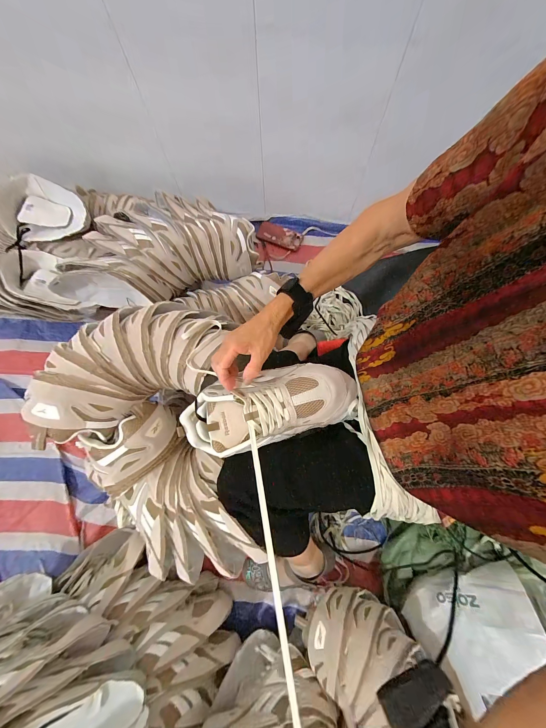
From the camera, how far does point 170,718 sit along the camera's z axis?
42.9cm

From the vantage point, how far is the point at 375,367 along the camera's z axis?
13.89 inches

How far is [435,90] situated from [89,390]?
36.02 inches

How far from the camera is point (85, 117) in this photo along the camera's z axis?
57.3cm

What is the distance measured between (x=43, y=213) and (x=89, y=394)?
67.6 centimetres

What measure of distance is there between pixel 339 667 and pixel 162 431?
51.4cm

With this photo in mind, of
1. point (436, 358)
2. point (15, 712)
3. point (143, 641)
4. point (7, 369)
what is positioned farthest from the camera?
point (7, 369)

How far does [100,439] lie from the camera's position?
39.4 cm

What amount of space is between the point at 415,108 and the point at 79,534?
131.2 centimetres

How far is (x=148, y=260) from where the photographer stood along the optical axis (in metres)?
0.535

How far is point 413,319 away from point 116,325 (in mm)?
439

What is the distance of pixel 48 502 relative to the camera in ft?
2.103

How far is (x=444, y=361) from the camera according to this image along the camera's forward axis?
0.802 feet

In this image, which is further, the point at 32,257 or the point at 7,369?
the point at 7,369

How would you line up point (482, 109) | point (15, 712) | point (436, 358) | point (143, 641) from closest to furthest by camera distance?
1. point (436, 358)
2. point (15, 712)
3. point (143, 641)
4. point (482, 109)

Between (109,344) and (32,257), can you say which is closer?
(109,344)

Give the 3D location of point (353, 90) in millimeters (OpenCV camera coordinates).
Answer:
(176, -600, 529)

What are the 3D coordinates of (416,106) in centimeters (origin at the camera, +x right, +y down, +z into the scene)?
(32.9, -58.9, 55.2)

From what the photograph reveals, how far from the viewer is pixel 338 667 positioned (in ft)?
1.375

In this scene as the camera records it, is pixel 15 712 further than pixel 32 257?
No

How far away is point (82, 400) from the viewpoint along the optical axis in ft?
1.149

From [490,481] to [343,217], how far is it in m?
0.927

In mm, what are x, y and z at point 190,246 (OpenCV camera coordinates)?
(-185, -263, 539)
